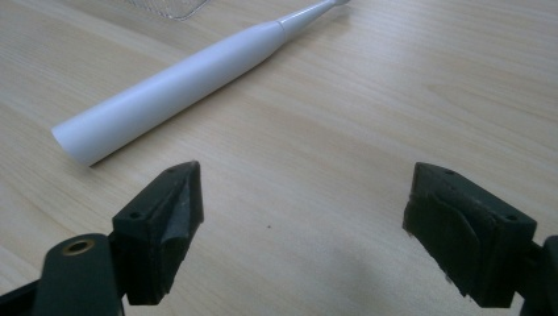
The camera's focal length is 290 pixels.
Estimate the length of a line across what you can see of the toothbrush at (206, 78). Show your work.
Actual span ~ 2.5 cm
Endpoints: (194, 55), (213, 91)
Apparent span = sqrt((213 - 194)**2 + (91 - 55)**2) = 41 px
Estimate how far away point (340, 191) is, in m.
0.155
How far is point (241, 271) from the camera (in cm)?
13.2
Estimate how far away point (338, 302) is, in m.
0.126
